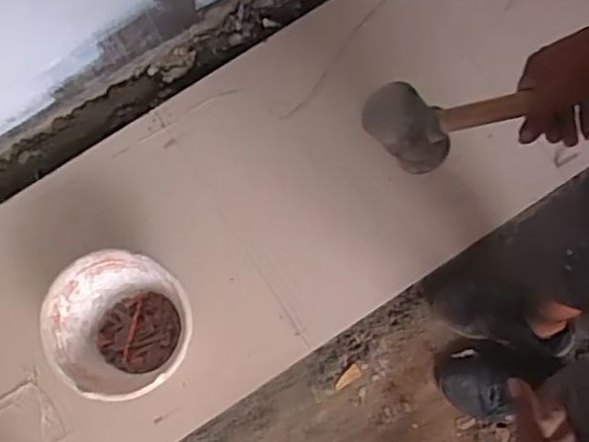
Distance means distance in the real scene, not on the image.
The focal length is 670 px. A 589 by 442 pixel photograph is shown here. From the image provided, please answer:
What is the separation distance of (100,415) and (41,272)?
0.291 metres

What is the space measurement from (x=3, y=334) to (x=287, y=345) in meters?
0.537

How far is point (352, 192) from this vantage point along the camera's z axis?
1322mm

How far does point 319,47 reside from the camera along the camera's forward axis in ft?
4.560

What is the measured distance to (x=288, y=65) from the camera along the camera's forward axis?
1.389m

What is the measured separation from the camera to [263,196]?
4.355 ft

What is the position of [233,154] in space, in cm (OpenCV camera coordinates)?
(-12.1, -13.2, 135.0)

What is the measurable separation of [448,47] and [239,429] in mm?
878

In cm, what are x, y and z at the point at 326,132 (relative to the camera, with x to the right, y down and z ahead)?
(6.5, -17.8, 135.7)

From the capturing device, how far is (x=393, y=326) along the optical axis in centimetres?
126.5

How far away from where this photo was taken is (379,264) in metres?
1.282

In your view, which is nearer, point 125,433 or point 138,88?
point 125,433

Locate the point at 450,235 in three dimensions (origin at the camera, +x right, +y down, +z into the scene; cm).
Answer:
(30.2, 2.8, 128.1)

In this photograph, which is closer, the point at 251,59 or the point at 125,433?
the point at 125,433

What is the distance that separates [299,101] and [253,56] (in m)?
0.139

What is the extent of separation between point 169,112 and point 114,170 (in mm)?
163

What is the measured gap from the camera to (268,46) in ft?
4.614

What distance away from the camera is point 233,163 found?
1344 millimetres

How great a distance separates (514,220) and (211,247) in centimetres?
58.6

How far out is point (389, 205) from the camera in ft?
4.297
